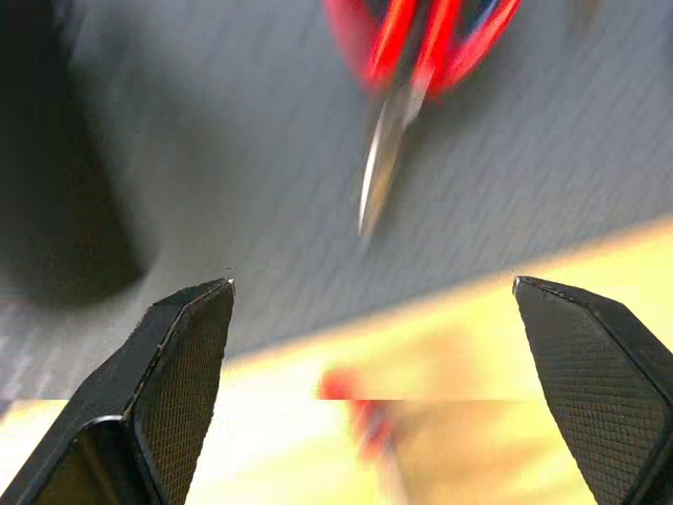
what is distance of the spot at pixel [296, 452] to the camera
~28.1 cm.
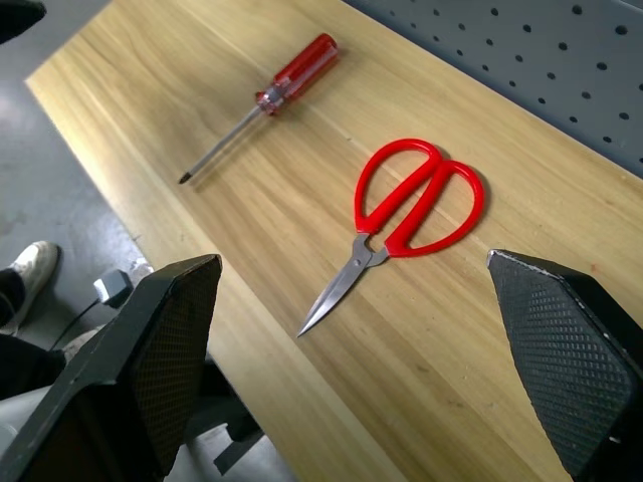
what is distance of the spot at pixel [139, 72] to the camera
~41.1 cm.
